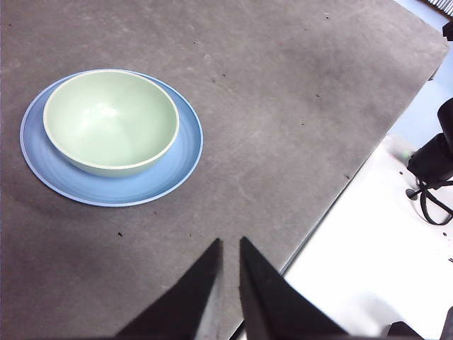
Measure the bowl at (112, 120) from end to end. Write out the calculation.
Physical size ≈ 13.3 cm
Edges: (71, 78), (152, 163)
Size in the image = √((152 - 71)² + (163 - 78)²) = 117 px
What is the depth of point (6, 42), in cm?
43.5
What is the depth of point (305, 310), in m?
0.074
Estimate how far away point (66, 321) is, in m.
0.288
